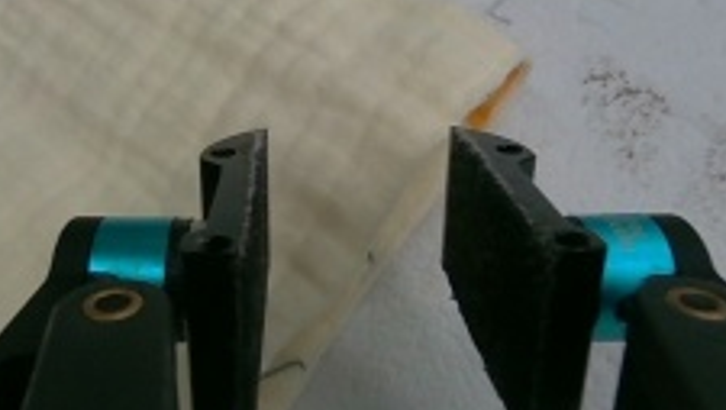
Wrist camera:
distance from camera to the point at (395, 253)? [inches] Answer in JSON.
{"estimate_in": 5.1}

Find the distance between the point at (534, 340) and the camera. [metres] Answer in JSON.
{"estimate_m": 0.075}

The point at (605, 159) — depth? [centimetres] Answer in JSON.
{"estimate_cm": 14.4}

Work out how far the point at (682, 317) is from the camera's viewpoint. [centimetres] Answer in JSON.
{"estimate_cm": 6.9}

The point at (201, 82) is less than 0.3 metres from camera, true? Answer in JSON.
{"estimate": true}

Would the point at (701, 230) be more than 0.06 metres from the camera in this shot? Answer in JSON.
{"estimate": true}

